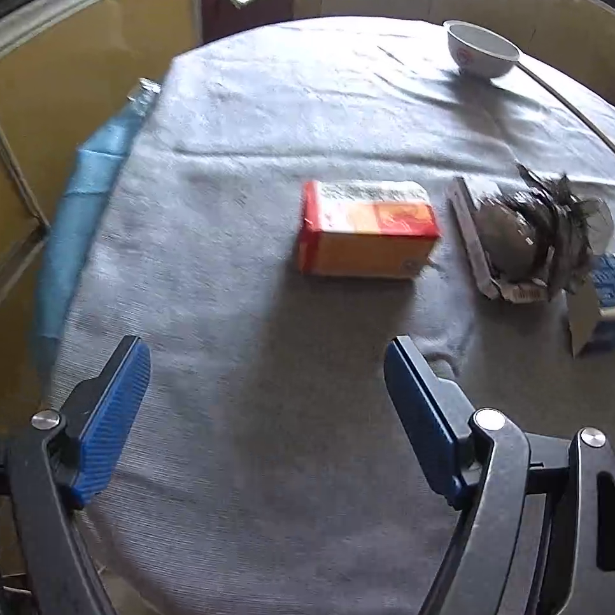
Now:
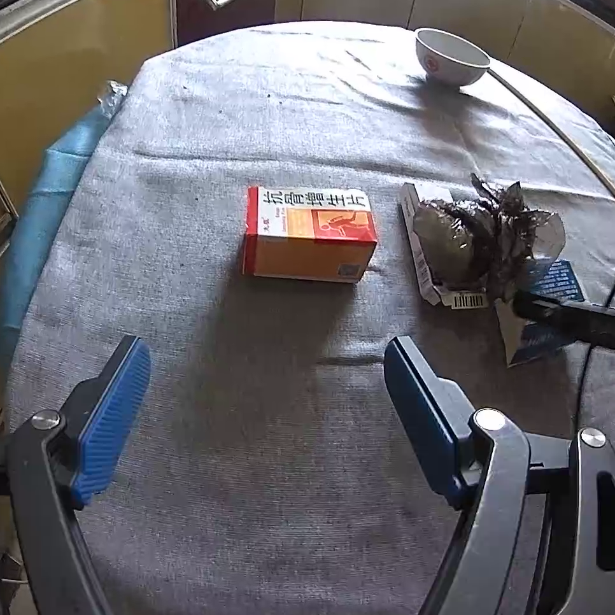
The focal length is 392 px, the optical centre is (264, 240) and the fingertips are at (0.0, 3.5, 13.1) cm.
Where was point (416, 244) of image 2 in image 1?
[471, 238]
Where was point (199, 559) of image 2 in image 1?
[266, 576]
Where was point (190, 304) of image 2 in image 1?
[247, 307]
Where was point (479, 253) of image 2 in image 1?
[542, 245]
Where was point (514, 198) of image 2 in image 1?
[564, 190]
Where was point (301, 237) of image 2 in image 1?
[367, 232]
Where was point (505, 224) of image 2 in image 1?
[561, 215]
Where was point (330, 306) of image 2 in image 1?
[389, 303]
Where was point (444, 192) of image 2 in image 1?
[492, 185]
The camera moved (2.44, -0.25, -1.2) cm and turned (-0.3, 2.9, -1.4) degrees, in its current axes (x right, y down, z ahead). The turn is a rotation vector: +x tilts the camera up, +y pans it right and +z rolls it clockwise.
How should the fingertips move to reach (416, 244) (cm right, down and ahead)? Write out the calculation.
Match in image 1: (471, 238)
Lens distortion: too large to triangulate
Depth ≈ 28.3 cm
Right of the camera ≈ 11.6 cm
Down from the camera ≈ 0.4 cm
From the fingertips = (right, down, depth) − fingertips = (11.6, 0.4, 28.3) − (0.0, 3.5, 13.1) = (11.6, -3.1, 15.2) cm
Between the fingers? no
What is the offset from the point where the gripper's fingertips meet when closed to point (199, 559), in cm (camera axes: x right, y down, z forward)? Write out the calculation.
Match in image 1: (266, 576)
Lens distortion: too large to triangulate
Depth ≈ 15.3 cm
Right of the camera ≈ -3.4 cm
Down from the camera ≈ 16.8 cm
From the fingertips = (right, down, depth) − fingertips = (-3.4, 16.8, 15.3) − (0.0, 3.5, 13.1) = (-3.4, 13.3, 2.2) cm
Between the fingers? no
